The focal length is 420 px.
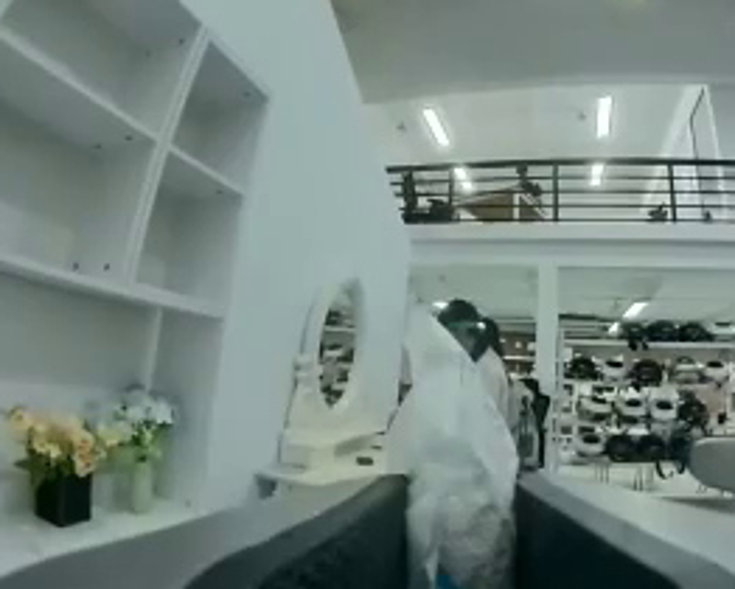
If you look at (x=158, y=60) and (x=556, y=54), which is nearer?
(x=158, y=60)

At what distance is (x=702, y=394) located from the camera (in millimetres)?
3434

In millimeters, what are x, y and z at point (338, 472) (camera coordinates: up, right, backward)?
(-704, -131, -1637)

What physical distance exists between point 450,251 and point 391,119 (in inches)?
106.61

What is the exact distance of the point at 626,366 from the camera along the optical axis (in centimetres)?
385.9

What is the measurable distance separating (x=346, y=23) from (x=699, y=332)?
20.079 feet

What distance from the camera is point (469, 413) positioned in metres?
0.106

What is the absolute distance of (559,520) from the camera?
7.8 cm

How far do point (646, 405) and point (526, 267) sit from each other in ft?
6.479

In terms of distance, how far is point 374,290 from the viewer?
246.1 centimetres

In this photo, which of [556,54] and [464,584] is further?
[556,54]

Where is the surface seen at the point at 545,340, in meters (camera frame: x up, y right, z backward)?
(-0.498, 1.802, -4.035)

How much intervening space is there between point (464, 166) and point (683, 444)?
4.123 m

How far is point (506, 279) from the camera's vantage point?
185.75 inches

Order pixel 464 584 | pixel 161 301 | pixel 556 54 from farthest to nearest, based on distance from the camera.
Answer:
pixel 556 54
pixel 161 301
pixel 464 584

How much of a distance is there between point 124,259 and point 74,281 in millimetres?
114

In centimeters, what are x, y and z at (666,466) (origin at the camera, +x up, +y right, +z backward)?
(-185.9, 296.7, -348.8)

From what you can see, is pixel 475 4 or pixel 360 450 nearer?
pixel 360 450

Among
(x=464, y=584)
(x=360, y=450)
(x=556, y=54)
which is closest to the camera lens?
(x=464, y=584)

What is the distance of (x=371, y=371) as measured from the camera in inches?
95.20

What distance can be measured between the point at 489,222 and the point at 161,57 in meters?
4.092

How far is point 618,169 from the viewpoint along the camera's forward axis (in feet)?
13.962

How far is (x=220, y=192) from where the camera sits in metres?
1.106
